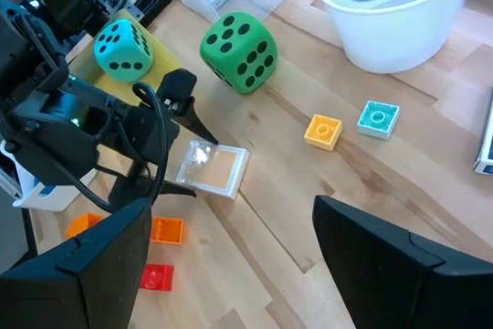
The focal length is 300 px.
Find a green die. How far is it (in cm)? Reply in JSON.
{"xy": [237, 52], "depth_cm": 37.5}
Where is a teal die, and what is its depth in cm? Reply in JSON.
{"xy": [122, 47], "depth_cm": 51.7}
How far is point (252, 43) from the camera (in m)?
0.376
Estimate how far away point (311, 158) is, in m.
0.359
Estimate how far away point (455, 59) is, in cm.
32.1
